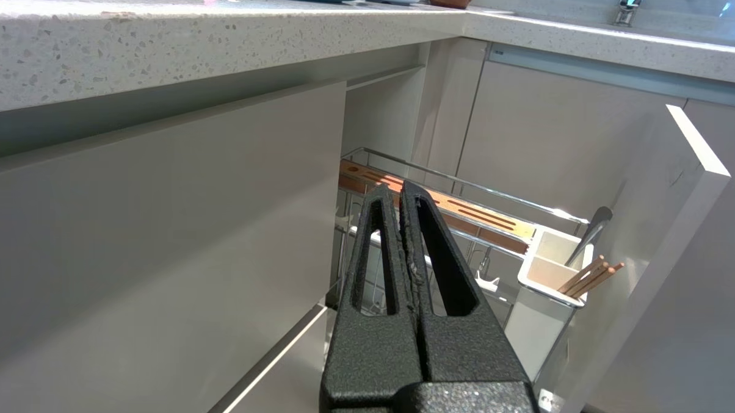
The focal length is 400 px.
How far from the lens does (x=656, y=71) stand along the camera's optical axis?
0.606 metres

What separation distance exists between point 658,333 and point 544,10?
2.935ft

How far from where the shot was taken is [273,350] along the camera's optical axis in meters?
0.539

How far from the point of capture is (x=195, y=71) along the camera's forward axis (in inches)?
9.72

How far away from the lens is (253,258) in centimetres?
41.5

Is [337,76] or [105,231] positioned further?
[337,76]

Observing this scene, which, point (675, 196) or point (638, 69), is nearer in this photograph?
point (675, 196)

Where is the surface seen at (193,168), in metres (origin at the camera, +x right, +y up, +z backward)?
(-0.135, 0.030, -0.305)

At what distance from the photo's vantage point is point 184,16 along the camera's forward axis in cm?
22.8

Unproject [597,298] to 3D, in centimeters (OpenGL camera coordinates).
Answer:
(29.6, -11.9, -50.9)

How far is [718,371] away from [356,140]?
81.3 centimetres

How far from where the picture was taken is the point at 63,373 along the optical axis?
26.3 cm

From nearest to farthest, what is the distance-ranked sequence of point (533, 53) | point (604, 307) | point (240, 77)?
point (240, 77), point (604, 307), point (533, 53)

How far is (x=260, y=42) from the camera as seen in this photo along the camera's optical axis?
289mm

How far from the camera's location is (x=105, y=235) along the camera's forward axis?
0.844ft

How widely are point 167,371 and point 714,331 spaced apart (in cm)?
88.9

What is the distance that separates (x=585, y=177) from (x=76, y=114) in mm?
746
